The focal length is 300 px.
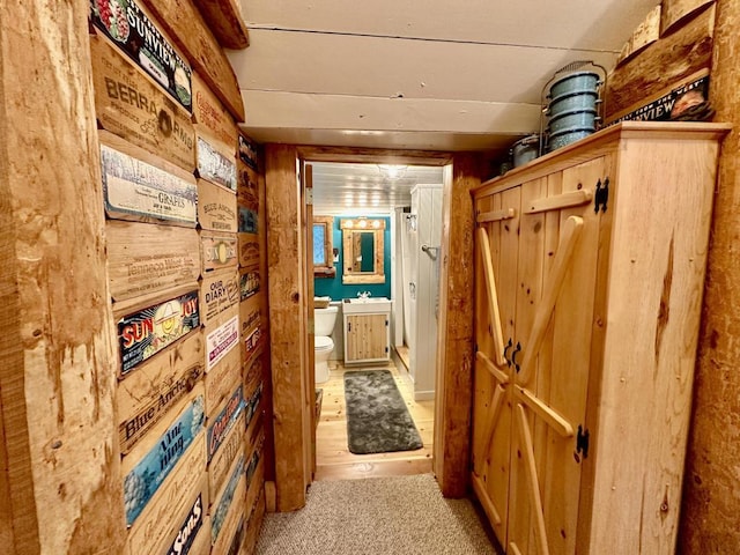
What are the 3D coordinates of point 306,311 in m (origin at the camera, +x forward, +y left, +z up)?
(1.86, 0.40, -0.21)

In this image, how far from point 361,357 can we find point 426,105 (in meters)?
3.31

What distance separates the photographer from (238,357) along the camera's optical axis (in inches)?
51.1

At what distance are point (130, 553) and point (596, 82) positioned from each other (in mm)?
1916

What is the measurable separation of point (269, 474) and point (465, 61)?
2.36 m

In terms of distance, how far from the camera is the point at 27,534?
0.39 m

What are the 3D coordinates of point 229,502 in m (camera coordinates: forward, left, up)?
(1.17, 0.56, -0.89)

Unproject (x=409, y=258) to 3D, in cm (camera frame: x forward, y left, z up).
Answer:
(373, -50, 24)

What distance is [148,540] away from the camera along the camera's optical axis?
68cm

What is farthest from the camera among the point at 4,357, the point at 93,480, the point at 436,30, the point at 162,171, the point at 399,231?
the point at 399,231

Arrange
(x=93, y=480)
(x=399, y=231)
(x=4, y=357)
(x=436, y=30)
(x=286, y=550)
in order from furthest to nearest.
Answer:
(x=399, y=231) > (x=286, y=550) > (x=436, y=30) > (x=93, y=480) > (x=4, y=357)

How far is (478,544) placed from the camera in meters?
1.58

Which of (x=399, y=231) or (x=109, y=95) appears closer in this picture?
(x=109, y=95)

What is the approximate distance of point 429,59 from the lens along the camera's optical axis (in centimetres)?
117

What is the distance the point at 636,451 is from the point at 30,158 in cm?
151

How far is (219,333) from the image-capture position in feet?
3.59

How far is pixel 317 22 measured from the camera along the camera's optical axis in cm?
105

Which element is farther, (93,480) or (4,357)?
(93,480)

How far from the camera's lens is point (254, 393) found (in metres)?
1.57

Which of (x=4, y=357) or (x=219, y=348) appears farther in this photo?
(x=219, y=348)

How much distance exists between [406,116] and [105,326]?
1.31 meters

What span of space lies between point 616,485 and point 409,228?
9.96 feet

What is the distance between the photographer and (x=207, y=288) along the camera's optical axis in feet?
3.32
